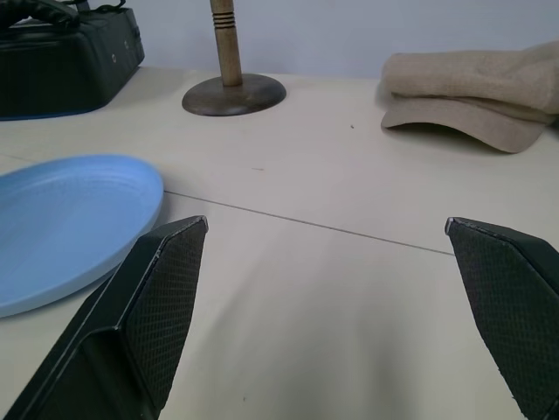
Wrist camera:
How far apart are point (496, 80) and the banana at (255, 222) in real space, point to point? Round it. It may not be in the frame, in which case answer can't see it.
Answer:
can't see it
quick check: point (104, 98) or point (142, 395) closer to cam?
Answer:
point (142, 395)
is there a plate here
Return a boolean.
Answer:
true
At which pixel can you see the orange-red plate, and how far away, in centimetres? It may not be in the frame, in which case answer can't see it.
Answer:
can't see it
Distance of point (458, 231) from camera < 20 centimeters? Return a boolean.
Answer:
true
